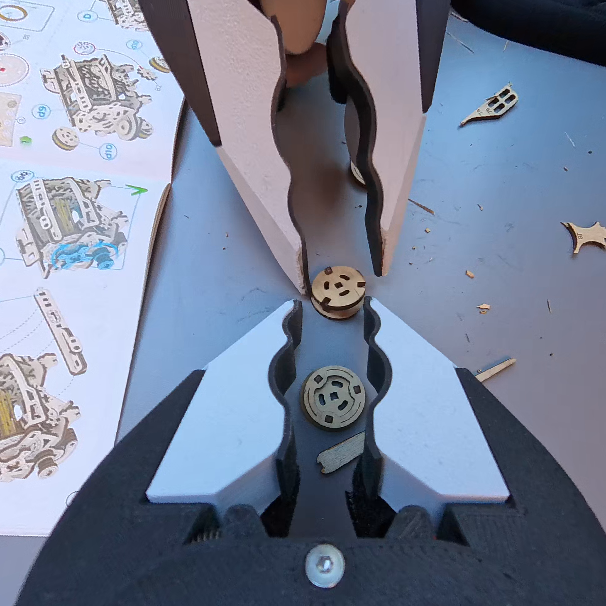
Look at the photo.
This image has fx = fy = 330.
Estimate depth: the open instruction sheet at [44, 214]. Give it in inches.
6.4 in
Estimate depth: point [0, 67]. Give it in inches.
7.5 in
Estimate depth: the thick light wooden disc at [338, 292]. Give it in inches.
6.0 in
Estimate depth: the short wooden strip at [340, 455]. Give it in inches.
5.2 in
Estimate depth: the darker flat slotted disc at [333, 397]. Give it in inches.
5.6 in
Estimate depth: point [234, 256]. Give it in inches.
6.5 in
